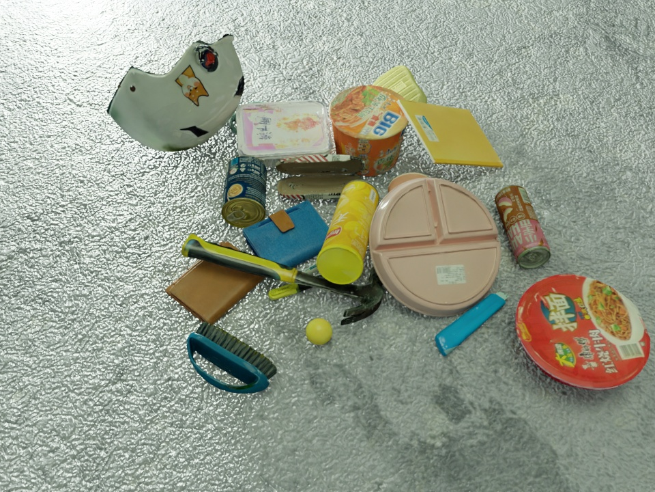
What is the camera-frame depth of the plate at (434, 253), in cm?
99.6
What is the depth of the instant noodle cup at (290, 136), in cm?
118.4
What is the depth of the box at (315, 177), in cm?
113.5
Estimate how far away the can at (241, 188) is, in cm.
110.3
